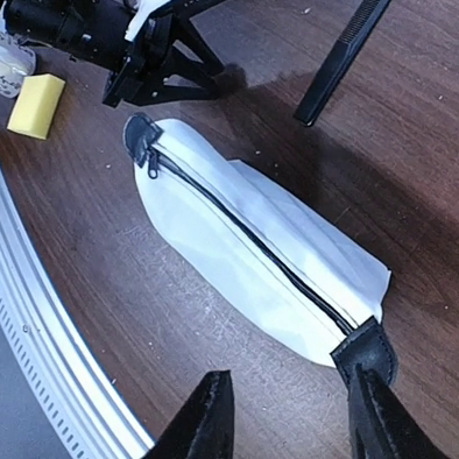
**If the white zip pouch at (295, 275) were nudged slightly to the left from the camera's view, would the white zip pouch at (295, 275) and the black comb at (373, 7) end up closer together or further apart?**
Further apart.

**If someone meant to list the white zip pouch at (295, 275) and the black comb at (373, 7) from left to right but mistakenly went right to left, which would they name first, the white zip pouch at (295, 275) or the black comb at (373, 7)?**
The black comb.

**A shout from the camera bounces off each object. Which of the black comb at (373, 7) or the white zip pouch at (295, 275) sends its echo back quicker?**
The white zip pouch.

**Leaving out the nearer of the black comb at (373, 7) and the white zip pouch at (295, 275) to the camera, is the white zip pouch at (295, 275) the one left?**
No.

